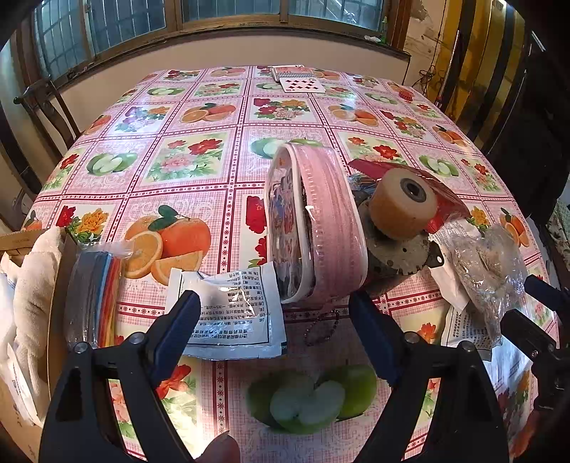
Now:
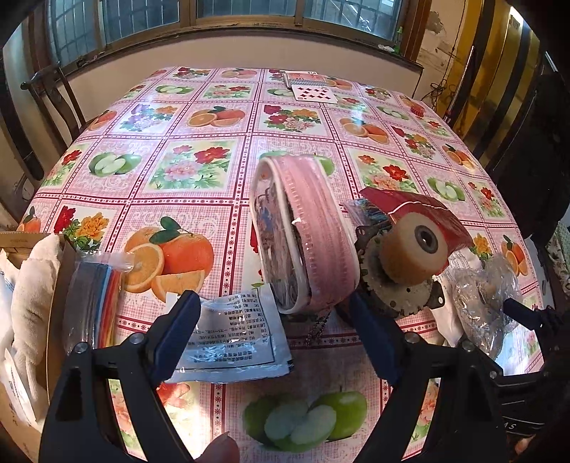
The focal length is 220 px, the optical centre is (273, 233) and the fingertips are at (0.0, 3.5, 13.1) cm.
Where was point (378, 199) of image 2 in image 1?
[367, 169]
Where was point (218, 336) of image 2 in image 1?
[216, 312]
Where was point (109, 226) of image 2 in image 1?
[109, 219]
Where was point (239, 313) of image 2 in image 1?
[238, 289]
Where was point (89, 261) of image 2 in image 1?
[90, 251]
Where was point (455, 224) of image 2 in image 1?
[449, 194]
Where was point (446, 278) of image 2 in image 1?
[445, 246]
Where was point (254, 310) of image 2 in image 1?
[254, 288]
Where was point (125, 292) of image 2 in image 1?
[126, 279]
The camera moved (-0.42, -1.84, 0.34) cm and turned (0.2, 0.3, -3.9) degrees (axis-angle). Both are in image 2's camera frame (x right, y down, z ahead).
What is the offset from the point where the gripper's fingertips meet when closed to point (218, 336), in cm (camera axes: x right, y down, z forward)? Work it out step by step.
Same point in image 1: (216, 312)
Lens distortion: too large to triangulate
Estimated depth ~ 12.8 cm
Right of the camera ~ -3.6 cm
Down from the camera ~ 6.6 cm
From the fingertips = (right, down, depth) - fingertips = (-3.6, 6.6, 12.8) - (0.0, 3.5, 13.1) = (-3.6, 3.1, -0.3) cm
Between the fingers? no
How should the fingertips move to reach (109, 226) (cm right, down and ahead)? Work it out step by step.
Same point in image 1: (109, 219)
Lens distortion: too large to triangulate
Estimated depth ~ 17.9 cm
Right of the camera ~ -16.8 cm
Down from the camera ~ -0.7 cm
From the fingertips = (right, down, depth) - fingertips = (-16.8, -0.7, 17.9) - (0.0, 3.5, 13.1) = (-16.8, -4.2, 4.8) cm
Between the fingers? no
